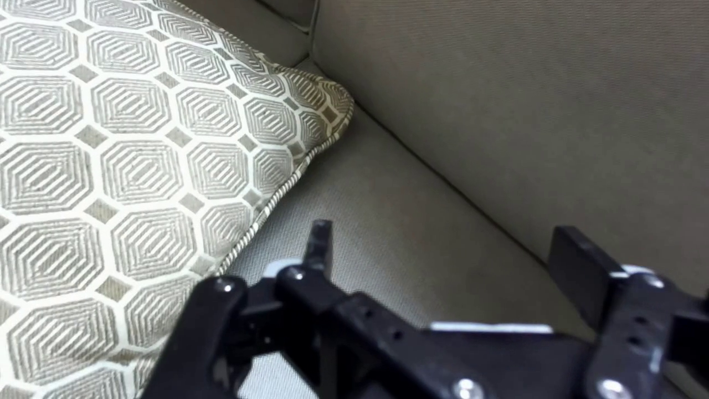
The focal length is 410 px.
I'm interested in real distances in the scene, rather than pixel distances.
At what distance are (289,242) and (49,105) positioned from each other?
7.73 inches

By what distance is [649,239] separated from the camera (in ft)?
0.939

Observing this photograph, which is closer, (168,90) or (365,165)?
(168,90)

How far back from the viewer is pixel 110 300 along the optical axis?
0.759 feet

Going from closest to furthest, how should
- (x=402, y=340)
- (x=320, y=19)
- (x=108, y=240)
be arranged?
(x=402, y=340)
(x=108, y=240)
(x=320, y=19)

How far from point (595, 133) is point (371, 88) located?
197 mm

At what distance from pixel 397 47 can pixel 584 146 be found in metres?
0.163

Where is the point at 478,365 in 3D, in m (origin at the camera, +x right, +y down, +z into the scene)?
(0.025, 0.035, 0.085)

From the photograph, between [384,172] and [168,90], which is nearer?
[168,90]

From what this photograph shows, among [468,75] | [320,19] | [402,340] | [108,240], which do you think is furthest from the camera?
[320,19]

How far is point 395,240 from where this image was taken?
38.1 cm

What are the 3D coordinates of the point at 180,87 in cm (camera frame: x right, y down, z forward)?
(-12.6, -7.9, 28.9)

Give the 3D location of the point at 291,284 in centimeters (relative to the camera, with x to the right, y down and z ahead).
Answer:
(-1.8, 2.3, 11.1)

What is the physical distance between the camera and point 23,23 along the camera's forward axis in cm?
25.5

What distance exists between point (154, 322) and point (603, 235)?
31.9 cm

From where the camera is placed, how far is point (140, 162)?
25.6 cm

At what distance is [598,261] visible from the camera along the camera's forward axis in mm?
128

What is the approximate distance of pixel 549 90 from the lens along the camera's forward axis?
10.79 inches

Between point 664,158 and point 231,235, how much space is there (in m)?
0.283

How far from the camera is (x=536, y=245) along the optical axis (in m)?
0.371

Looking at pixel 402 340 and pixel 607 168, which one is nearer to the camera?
pixel 402 340

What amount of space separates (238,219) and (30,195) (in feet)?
0.384

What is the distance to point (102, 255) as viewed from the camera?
23.3cm
